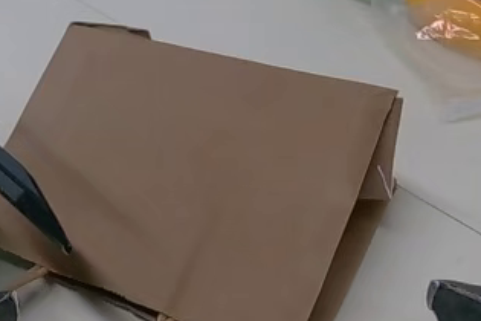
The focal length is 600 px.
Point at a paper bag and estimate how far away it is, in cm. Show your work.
Pixel: (217, 188)
Edges: (125, 306), (240, 60)
Apparent size = √((240 - 125)² + (306 - 60)²) = 272 px
Actual size ≈ 14.2 cm
Distance = focal length · actual size / apparent size = 600 · 14.2 / 272 = 31.3 cm
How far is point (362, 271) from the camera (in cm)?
31.9
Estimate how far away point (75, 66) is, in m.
0.34
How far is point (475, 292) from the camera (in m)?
0.09
